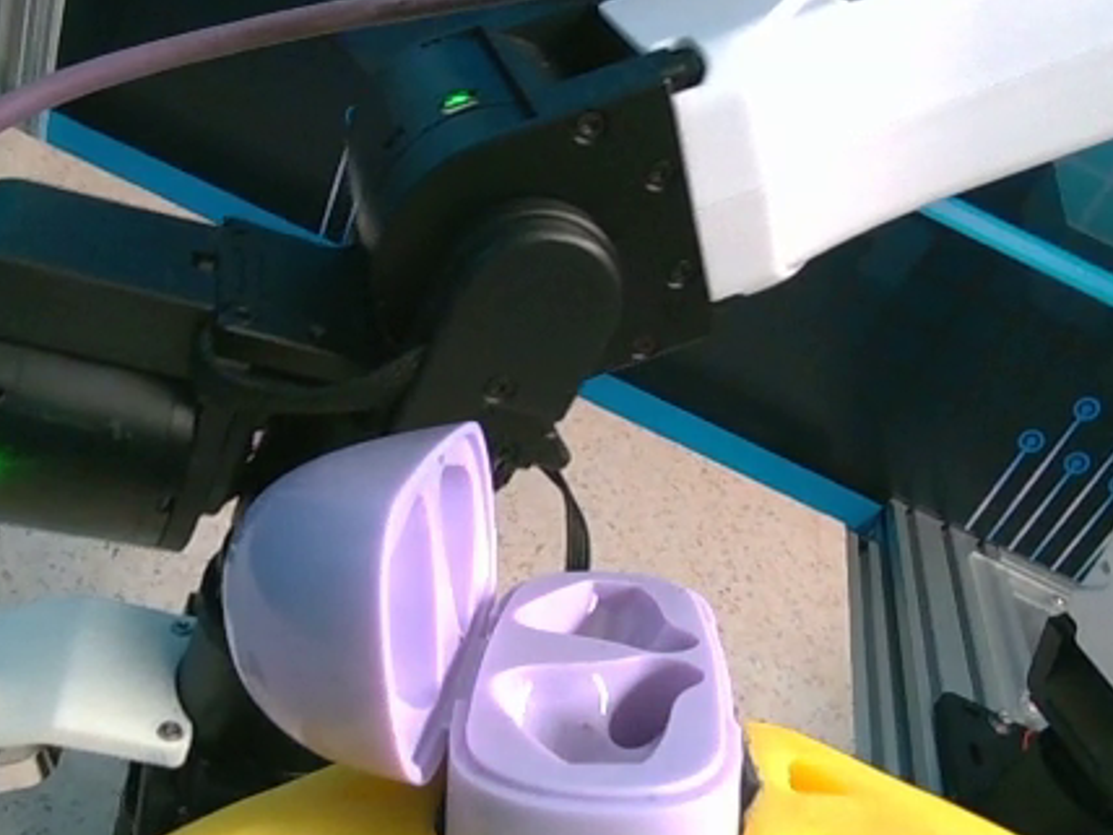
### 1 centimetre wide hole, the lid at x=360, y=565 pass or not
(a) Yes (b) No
b

